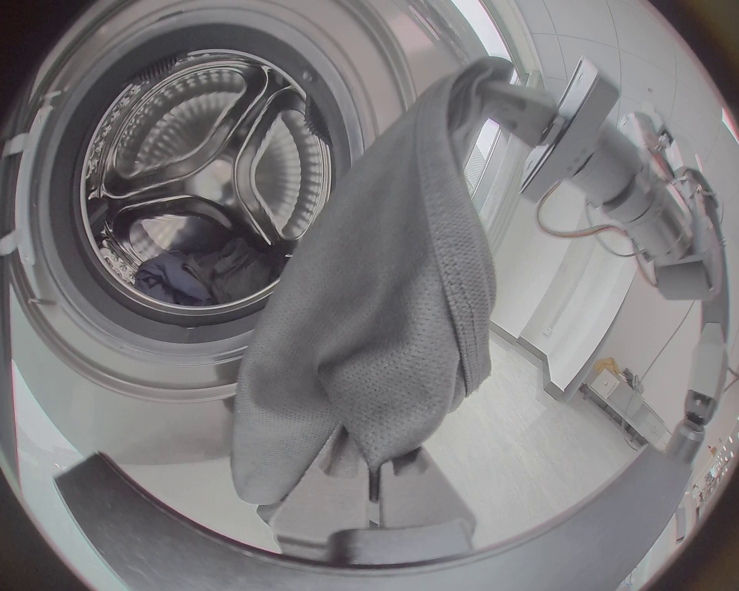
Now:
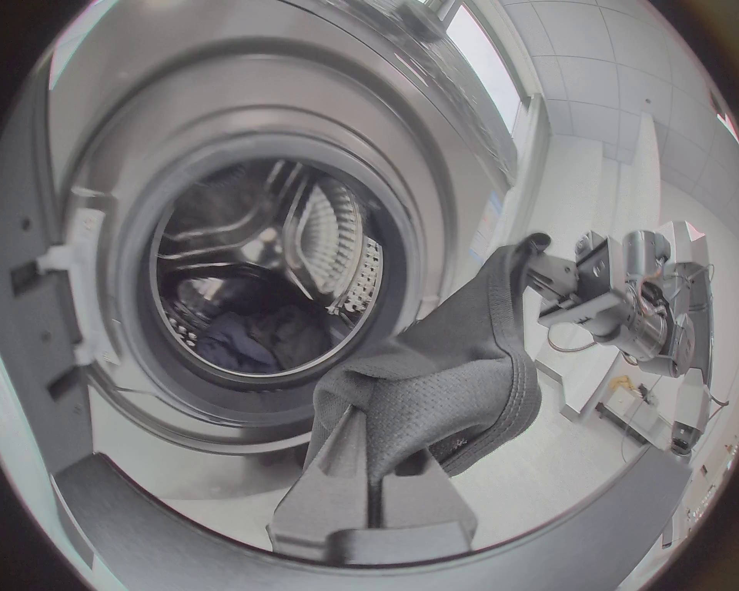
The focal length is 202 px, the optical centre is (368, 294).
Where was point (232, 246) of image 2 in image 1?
[181, 178]
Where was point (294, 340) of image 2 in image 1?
[237, 276]
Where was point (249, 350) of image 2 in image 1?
[182, 284]
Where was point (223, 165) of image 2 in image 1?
moved
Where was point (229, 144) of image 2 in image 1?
moved
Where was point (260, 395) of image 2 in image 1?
[183, 330]
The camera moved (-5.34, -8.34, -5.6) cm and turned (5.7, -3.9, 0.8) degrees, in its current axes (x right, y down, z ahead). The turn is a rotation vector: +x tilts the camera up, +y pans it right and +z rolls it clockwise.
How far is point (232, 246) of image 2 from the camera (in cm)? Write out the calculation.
Match in image 1: (181, 178)
Lens distortion: too large to triangulate
Depth ≈ 35.3 cm
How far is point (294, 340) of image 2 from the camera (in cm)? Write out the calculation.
Match in image 1: (237, 276)
Lens distortion: too large to triangulate
Depth ≈ 36.2 cm
